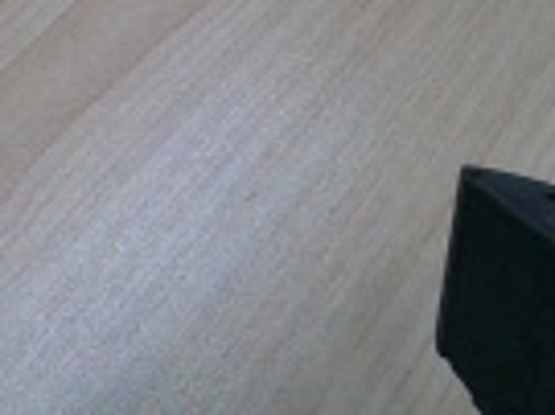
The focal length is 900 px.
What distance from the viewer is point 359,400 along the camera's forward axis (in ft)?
0.427

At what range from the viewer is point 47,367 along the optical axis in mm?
127

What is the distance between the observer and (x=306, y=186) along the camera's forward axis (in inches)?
5.99

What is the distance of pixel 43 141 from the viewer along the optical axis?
0.505 feet

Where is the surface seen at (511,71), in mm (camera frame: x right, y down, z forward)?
(40, -25, 172)

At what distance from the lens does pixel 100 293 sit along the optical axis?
13.6 cm

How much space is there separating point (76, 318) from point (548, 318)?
0.070 meters

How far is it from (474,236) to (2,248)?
75mm

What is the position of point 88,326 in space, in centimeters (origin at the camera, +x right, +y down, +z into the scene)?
(-2.8, 1.8, 13.3)

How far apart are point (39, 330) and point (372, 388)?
0.159 ft

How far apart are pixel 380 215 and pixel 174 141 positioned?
0.036 m

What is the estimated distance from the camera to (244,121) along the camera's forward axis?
160 millimetres

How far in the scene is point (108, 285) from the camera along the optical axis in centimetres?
13.7

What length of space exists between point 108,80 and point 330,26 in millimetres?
44

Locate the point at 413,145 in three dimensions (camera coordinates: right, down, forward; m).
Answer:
(0.022, -0.011, 0.160)

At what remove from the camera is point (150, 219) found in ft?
0.478

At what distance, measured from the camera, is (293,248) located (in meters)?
0.144
